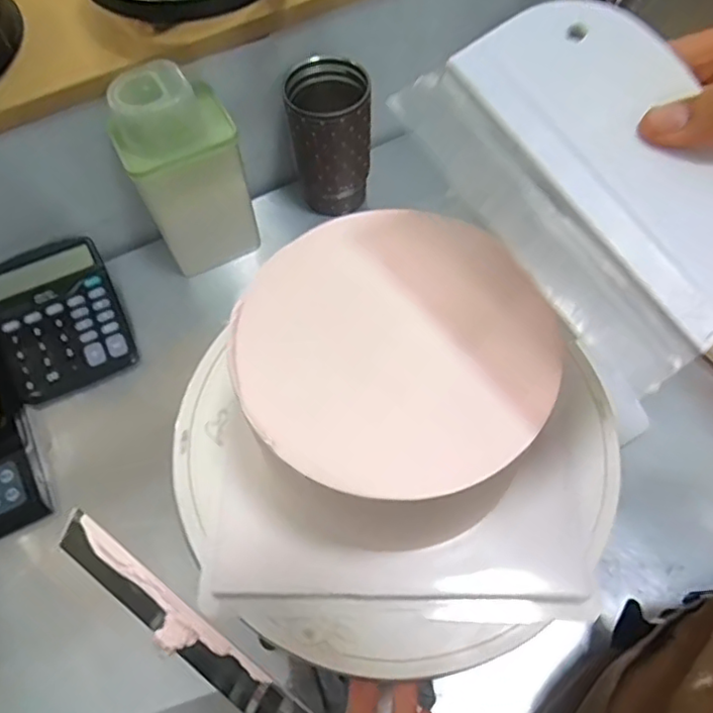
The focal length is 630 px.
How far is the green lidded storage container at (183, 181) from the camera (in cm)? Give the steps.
Edges: (139, 65), (236, 259)
Physical span ≈ 20.1 cm
Span in the image = √((236 - 139)² + (259 - 65)²) = 217 px
Depth = focal length · physical span / span in the image = 630 · 20.1 / 217 = 58.4 cm
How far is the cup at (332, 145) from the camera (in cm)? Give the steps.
Edges: (326, 56), (326, 216)
Physical span ≈ 16.4 cm
Span in the image = 216 - 56 = 160 px
Depth = focal length · physical span / span in the image = 630 · 16.4 / 160 = 64.6 cm
